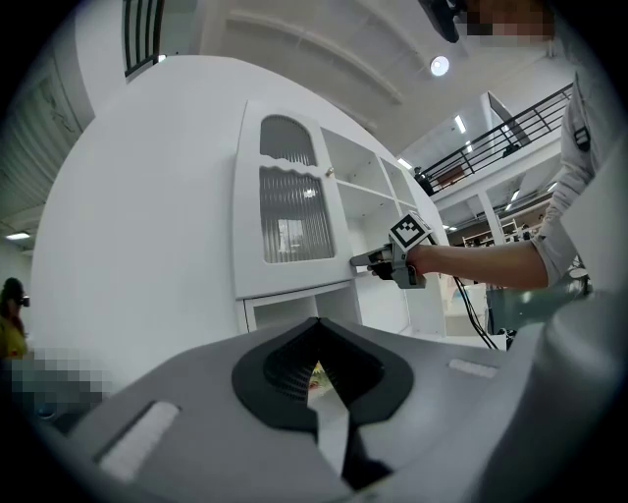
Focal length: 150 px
Question: How far away does the door at (x=286, y=212) sit from the point where this was shot?
a. 58.0 centimeters
b. 32.9 centimeters
Answer: b

Question: Give the range difference of the spot at pixel (x=420, y=127) relative to the spot at pixel (x=438, y=315).
a. 262.7 centimeters
b. 57.8 centimeters
c. 123.2 centimeters
d. 27.1 centimeters
Answer: a

Question: Say the depth of the spot at pixel (x=432, y=221).
a. 342.7 centimeters
b. 166.3 centimeters
Answer: b

